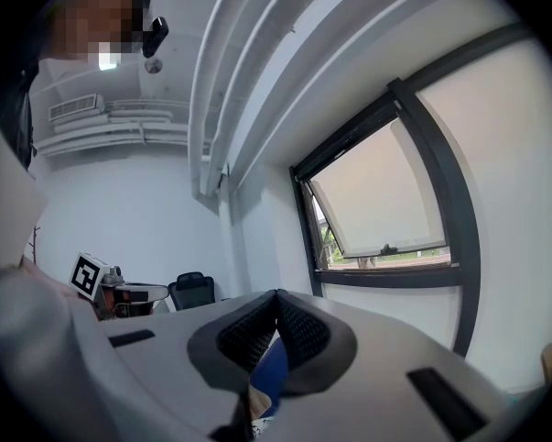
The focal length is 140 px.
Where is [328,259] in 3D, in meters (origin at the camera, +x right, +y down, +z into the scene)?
(0.401, 0.301, 1.006)

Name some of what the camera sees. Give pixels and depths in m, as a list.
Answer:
- chair [193, 292]: 1.208 m

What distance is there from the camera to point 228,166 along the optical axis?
1.405 metres

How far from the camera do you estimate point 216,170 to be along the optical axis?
1175mm

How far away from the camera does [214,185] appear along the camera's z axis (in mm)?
1404

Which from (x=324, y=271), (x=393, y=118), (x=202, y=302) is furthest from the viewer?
(x=202, y=302)

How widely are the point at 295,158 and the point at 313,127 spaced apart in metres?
0.304

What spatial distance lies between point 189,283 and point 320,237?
1.353 m

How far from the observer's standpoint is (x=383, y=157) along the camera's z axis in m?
0.625

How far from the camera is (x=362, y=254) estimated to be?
0.889 meters

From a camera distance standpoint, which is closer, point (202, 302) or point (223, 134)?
point (223, 134)

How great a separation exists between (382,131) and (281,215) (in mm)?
819

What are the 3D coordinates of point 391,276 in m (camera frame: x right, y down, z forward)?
(0.537, 0.261, 0.506)

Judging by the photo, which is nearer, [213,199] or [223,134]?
[223,134]

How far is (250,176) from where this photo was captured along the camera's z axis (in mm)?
1191

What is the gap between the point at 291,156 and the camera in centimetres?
94.5

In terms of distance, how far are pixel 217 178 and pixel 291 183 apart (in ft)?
2.471

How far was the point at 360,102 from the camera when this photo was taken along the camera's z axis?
50.6cm
